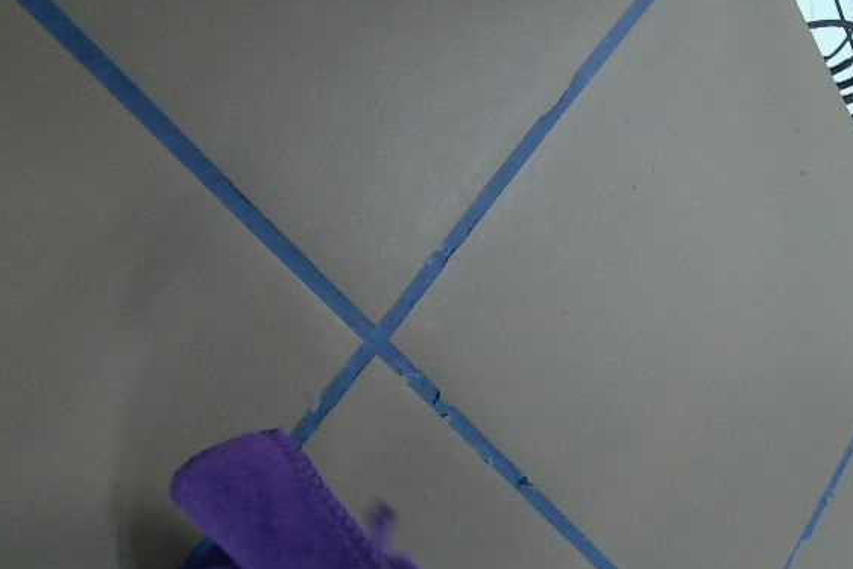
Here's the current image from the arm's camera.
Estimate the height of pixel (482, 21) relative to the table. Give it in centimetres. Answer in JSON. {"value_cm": 0.0}
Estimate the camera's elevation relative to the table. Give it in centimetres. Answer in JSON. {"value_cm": 31.9}
